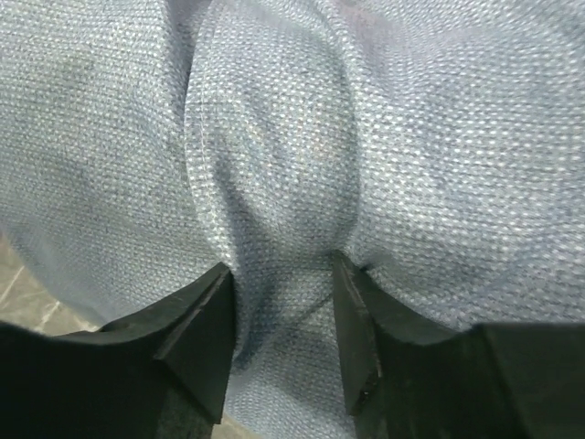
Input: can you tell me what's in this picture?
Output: a close-up of a black two-fingered gripper at a creased piece of grayish-blue woven fabric, with a bit of brownish surface showing at the lower left.
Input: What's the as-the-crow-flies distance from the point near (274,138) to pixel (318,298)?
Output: roughly 2.4 in
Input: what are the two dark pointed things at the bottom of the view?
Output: the gripper's fingers
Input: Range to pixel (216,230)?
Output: Pixel (216,230) sits about 4.7 in away.
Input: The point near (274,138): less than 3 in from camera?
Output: no
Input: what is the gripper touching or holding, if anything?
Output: a fold of grayish-blue fabric
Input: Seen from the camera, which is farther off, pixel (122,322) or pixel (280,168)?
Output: It would be pixel (280,168).
